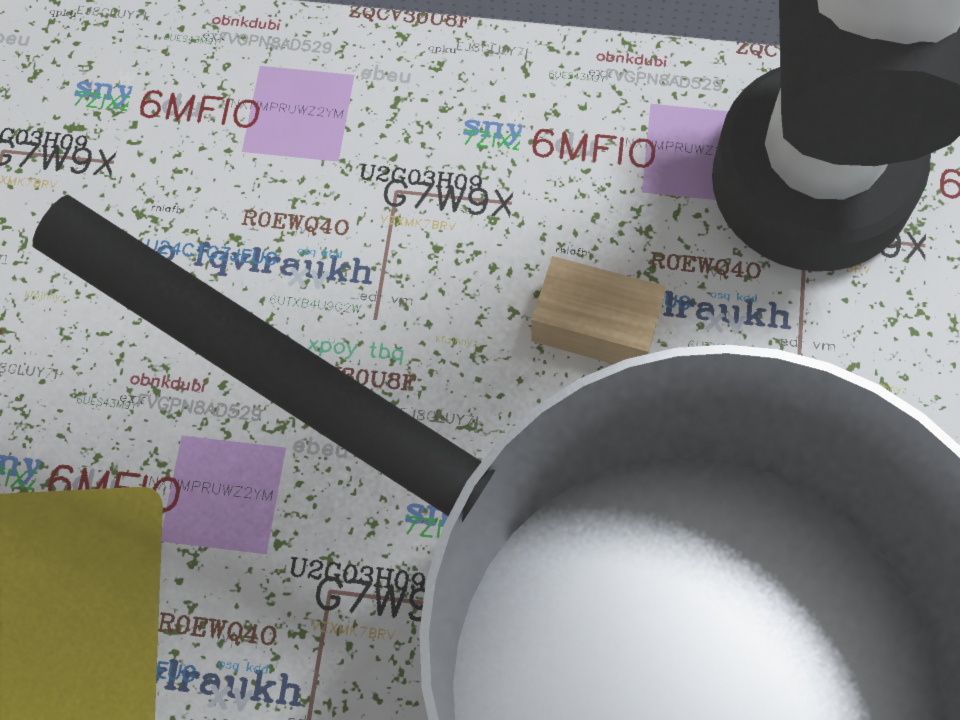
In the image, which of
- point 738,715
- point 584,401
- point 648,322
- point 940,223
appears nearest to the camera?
point 584,401

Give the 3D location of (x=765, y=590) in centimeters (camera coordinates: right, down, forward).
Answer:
(11.3, 9.1, 56.4)

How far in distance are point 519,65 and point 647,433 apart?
0.201 metres

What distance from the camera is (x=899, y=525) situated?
53.8cm

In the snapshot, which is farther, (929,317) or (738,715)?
(929,317)

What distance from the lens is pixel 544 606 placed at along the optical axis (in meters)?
0.564

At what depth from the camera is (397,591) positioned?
572 millimetres

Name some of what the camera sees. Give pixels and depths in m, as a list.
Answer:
- block (596, 312): 0.587 m

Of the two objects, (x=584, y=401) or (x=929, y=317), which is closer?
(x=584, y=401)

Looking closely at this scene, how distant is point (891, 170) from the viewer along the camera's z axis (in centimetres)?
59.4

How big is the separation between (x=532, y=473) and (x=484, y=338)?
0.099 m

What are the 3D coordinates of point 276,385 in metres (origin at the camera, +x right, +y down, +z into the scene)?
(-0.067, 0.008, 0.471)

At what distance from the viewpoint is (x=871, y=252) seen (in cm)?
60.6

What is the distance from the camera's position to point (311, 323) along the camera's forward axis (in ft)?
2.015

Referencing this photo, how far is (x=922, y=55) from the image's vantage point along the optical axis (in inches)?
18.94

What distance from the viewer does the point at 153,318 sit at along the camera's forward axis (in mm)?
475

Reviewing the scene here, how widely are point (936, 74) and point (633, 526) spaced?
21.0 centimetres

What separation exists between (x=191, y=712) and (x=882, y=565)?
0.915 ft
